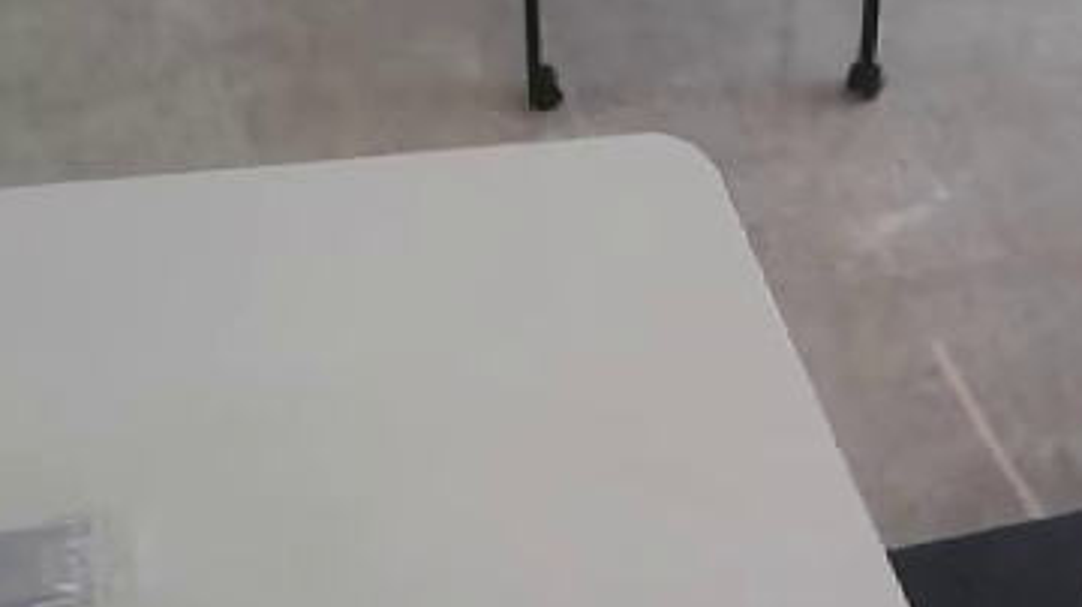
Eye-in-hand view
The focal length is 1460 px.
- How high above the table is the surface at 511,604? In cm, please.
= 0.0
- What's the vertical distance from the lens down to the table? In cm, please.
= 46.3
